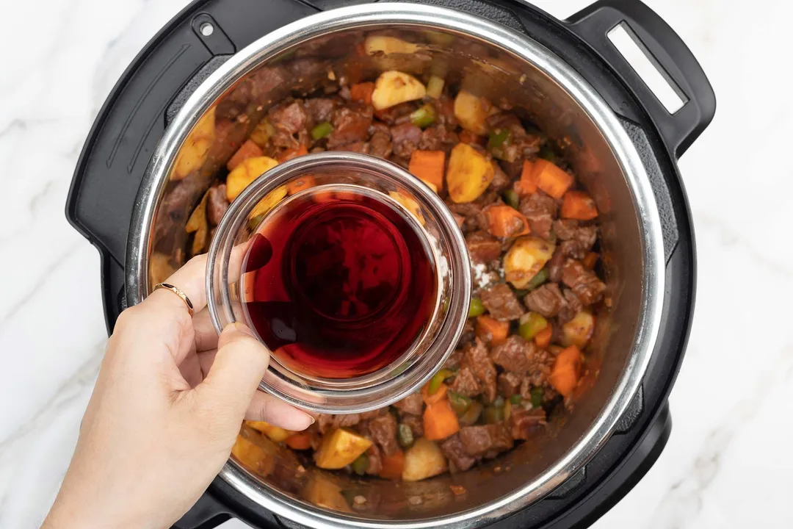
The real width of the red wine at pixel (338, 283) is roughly 75 millimetres.
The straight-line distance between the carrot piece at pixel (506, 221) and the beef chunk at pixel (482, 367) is 65 millimetres.
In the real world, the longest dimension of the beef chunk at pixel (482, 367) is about 27 millimetres.
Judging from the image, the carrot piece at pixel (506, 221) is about 21 millimetres long.
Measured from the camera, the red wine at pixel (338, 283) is 349 millimetres away.
